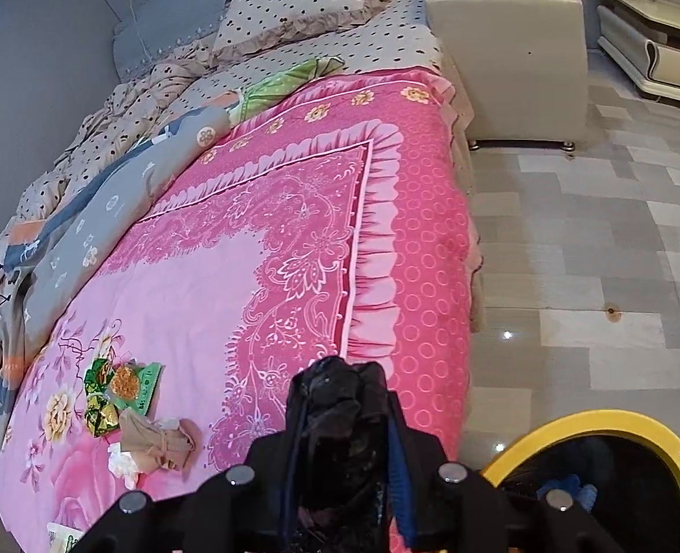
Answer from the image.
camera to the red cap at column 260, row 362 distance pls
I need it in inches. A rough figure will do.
red cap not visible
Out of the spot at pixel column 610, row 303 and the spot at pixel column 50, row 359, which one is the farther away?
spot at pixel column 610, row 303
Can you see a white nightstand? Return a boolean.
true
